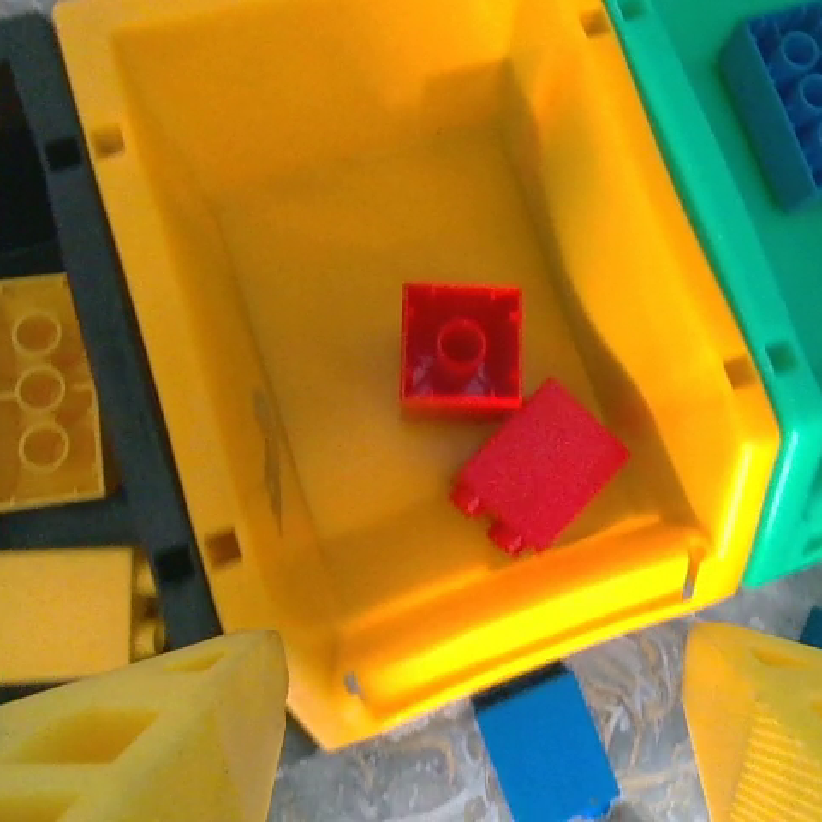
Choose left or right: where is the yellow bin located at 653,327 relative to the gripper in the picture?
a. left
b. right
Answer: b
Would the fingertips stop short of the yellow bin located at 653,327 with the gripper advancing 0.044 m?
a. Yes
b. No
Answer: a
